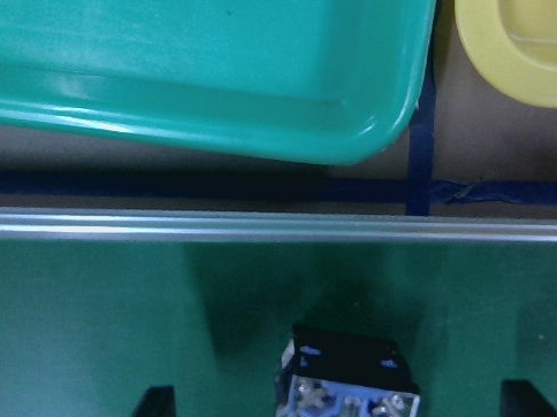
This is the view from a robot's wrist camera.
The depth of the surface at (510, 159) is 0.21 meters.
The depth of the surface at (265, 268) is 0.16 meters.
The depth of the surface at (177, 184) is 0.22 meters.
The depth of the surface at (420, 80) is 0.18 meters.
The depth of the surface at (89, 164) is 0.22 meters.
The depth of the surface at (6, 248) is 0.16 meters.
